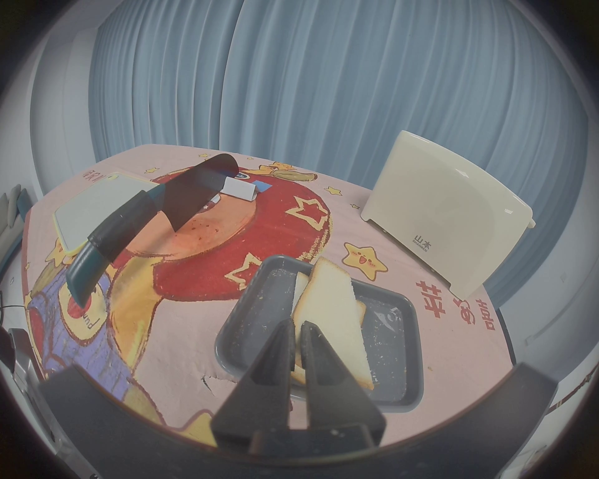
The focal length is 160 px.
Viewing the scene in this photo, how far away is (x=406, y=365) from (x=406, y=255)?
6.50 inches

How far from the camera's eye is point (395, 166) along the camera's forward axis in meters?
0.202

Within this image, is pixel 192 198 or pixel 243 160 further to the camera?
pixel 243 160

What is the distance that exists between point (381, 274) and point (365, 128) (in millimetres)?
825

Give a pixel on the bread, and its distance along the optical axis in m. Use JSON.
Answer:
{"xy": [334, 312], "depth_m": 0.098}

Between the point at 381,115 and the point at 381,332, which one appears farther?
the point at 381,115

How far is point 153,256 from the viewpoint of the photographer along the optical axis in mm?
134

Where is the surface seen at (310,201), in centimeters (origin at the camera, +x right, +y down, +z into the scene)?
(2.1, -6.9, 28.6)

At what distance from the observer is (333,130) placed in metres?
0.739

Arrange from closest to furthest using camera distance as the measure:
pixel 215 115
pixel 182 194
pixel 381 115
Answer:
1. pixel 182 194
2. pixel 381 115
3. pixel 215 115

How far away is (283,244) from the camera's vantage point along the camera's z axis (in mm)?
188

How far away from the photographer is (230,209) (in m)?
0.221

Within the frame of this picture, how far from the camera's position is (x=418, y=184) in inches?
7.21

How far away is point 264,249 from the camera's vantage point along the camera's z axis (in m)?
0.176

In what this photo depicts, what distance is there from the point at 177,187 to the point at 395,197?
28.2 centimetres

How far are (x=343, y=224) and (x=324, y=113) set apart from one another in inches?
30.25

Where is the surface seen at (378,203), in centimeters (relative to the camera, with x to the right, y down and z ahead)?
(12.8, -5.9, 24.2)

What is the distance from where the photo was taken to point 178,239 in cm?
15.8
